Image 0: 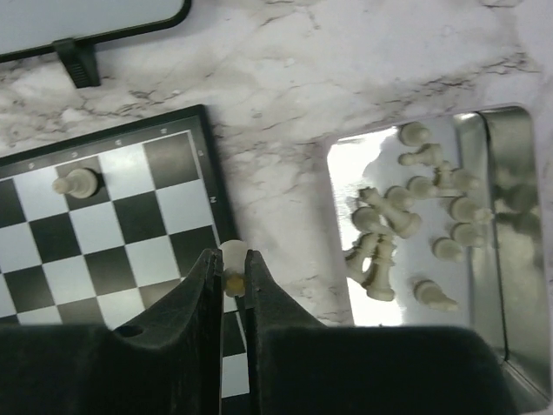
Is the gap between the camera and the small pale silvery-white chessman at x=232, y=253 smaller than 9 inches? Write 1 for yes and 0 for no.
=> 1
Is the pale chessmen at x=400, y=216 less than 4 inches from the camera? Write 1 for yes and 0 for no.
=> 0
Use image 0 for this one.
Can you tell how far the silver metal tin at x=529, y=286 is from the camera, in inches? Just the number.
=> 10
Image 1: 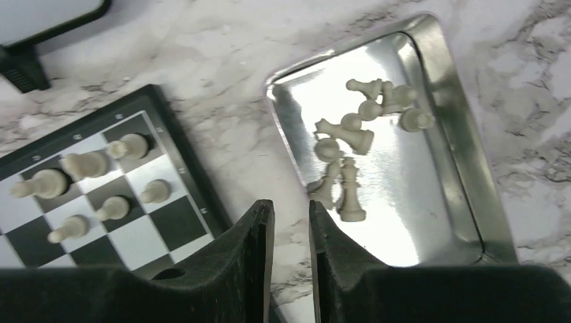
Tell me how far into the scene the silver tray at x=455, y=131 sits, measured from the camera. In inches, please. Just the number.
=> 10
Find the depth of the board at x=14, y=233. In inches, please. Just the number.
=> 10
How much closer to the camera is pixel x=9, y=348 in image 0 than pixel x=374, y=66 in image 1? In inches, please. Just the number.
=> 9
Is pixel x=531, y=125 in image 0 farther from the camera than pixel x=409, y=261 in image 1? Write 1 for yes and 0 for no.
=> 0
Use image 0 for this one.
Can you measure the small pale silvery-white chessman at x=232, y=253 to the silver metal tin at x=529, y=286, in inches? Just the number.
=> 8
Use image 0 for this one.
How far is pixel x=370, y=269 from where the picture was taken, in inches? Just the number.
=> 11
